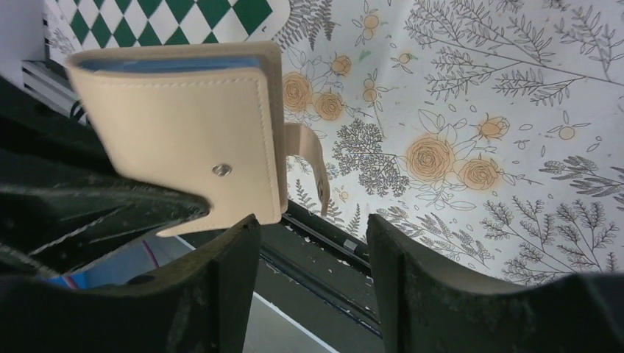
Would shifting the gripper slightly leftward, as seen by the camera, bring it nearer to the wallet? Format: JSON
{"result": "yes"}
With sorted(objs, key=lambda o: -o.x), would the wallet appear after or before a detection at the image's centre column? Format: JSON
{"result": "after"}
